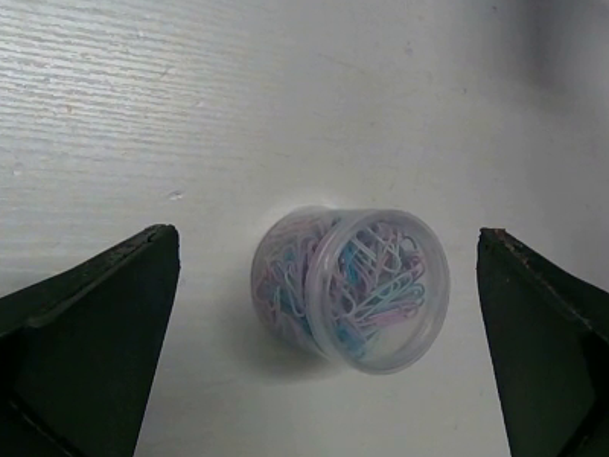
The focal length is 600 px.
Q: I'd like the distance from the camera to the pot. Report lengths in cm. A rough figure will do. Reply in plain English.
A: That's 21cm.
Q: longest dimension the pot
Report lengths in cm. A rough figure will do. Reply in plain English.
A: 8cm end to end.
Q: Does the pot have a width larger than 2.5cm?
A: Yep.
